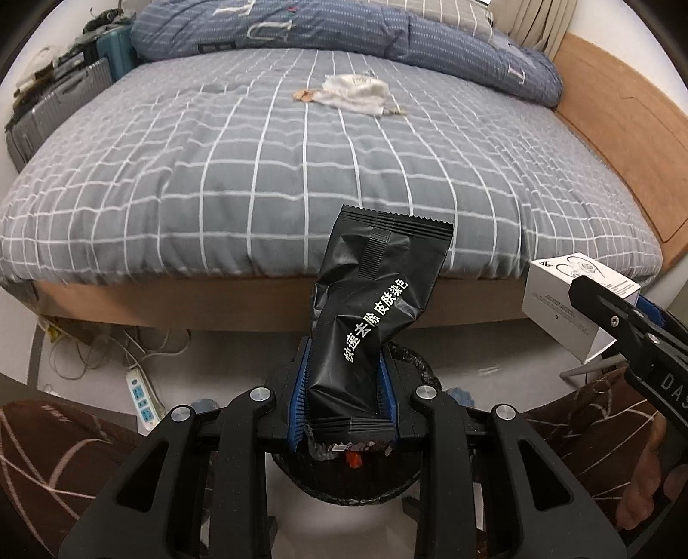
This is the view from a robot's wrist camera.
What is the depth value of the black foil wrapper at <369, 318> (inches)?
Around 3.9 inches.
please estimate depth for the black-lined trash bin at <409, 477>
[inches]
12.5 inches from the camera.
Find the distance between the black-lined trash bin at <409, 477> and the bed at <171, 181>. [inches]
Looks like 19.4 inches.
Depth-wise, which is further back, pixel <462, 390> or the bed at <171, 181>?
My answer is pixel <462, 390>.
Judging by depth only, is pixel <296, 232> nearer to the viewer than pixel <443, 92>? Return a boolean.
True
Work out how far pixel <462, 390> is from the black foil wrapper at <369, 318>. [inches]
Estimated: 26.1 inches.
What's the z-distance of pixel <373, 407> from the camera (inches)?
3.4 inches from the camera.
Am I right that pixel <502, 341> is closer to the camera than pixel <279, 425>, or not? Return a boolean.
False
